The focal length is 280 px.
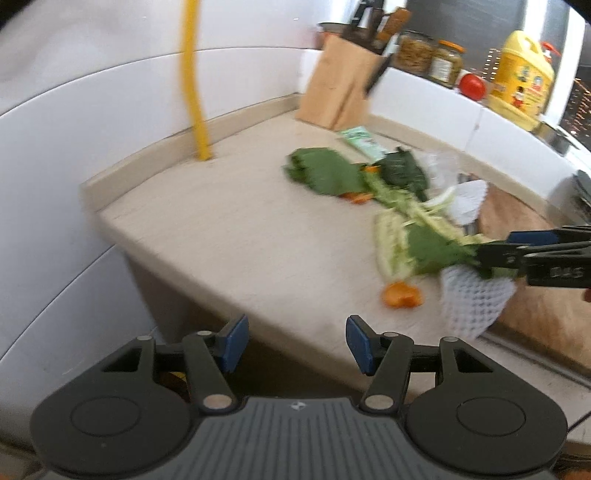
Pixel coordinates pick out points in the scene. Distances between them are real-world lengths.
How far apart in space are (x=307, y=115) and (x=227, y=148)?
0.760ft

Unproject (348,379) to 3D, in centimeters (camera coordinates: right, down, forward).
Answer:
(4.2, 10.1, 20.9)

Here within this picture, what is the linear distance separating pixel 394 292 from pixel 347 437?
0.207m

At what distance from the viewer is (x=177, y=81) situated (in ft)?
1.012

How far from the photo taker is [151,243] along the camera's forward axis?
0.848 feet

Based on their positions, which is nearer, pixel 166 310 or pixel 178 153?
pixel 178 153

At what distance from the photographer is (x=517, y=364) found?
0.208m

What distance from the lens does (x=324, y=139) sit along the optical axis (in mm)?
511

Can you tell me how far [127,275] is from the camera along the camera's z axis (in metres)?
0.386

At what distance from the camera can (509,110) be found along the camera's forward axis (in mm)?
408

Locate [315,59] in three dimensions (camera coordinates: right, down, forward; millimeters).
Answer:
(43, -487, 555)

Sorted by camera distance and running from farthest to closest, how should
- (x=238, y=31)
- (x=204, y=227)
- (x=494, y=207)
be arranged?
(x=494, y=207) → (x=238, y=31) → (x=204, y=227)

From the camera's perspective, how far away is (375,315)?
0.781 ft

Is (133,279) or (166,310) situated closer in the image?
(133,279)

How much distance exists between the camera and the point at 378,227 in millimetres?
323

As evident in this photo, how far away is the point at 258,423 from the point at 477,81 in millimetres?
718

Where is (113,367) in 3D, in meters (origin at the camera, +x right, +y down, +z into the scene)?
(-0.061, 0.037, 0.071)

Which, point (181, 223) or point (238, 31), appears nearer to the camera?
point (181, 223)

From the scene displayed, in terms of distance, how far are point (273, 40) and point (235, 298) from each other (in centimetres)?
52.6

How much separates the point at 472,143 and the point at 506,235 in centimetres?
30.2

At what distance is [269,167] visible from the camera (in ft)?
1.307

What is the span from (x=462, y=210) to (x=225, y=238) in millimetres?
330

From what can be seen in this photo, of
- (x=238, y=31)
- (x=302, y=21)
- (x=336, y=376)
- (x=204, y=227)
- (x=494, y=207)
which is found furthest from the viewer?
(x=302, y=21)
